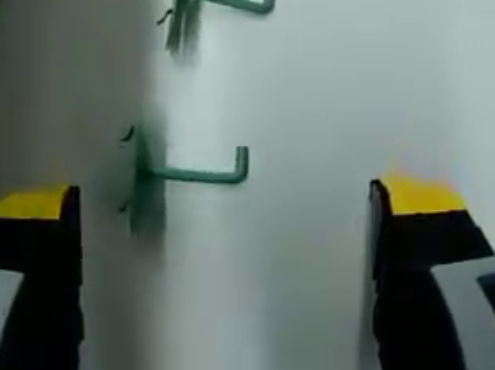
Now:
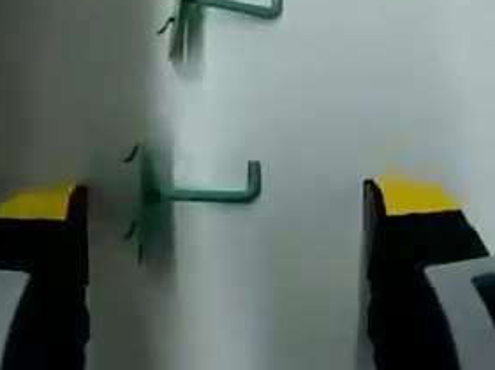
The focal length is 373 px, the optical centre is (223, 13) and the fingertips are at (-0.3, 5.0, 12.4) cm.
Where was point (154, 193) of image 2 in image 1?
[147, 172]
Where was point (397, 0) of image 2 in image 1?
[388, 1]
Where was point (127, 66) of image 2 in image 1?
[127, 54]
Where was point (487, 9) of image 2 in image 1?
[478, 13]
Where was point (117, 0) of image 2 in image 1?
out of view
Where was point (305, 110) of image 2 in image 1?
[295, 101]
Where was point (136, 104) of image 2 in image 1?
[134, 90]
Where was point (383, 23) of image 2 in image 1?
[373, 22]
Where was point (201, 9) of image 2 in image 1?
[198, 3]
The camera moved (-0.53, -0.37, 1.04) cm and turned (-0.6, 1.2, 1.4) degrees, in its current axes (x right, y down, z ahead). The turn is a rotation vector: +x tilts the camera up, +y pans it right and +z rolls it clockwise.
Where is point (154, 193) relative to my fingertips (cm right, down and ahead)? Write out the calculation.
Same point in image 1: (147, 172)
Lens distortion: too large to triangulate
Depth ≈ 12.0 cm
Right of the camera ≈ -2.4 cm
Down from the camera ≈ 6.4 cm
From the fingertips = (right, down, depth) - fingertips = (-2.4, 6.4, 12.0) - (-0.3, 5.0, 12.4) = (-2.1, 1.4, -0.4) cm
Between the fingers? maybe
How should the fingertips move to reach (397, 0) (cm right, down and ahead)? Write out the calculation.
Same point in image 1: (388, 1)
Lens distortion: too large to triangulate
Depth ≈ 14.8 cm
Right of the camera ≈ 7.5 cm
Down from the camera ≈ -0.6 cm
From the fingertips = (right, down, depth) - fingertips = (7.5, -0.6, 14.8) - (-0.3, 5.0, 12.4) = (7.8, -5.6, 2.4) cm
Between the fingers? no
